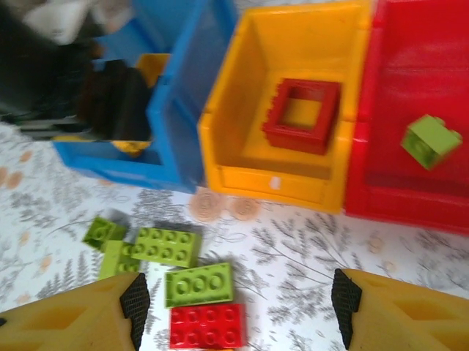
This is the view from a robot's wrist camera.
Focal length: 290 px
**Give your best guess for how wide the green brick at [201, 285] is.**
Approx. 3.1 cm.

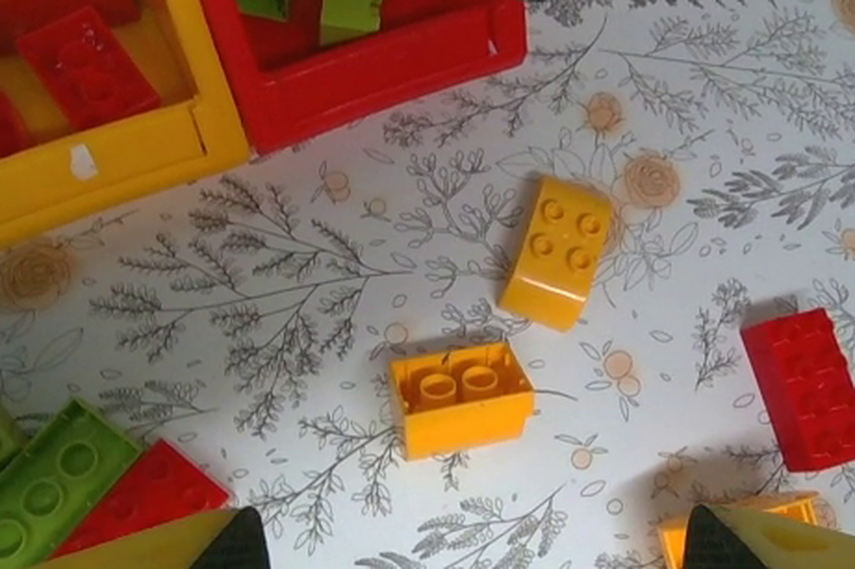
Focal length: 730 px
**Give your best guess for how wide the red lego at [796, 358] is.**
Approx. 3.6 cm.

